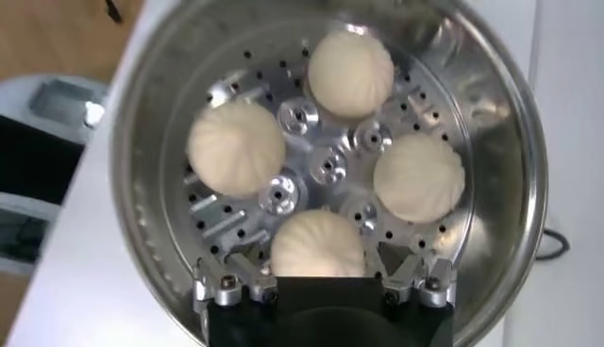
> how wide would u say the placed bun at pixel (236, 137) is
About 74mm.
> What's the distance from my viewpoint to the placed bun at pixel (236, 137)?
About 228mm.
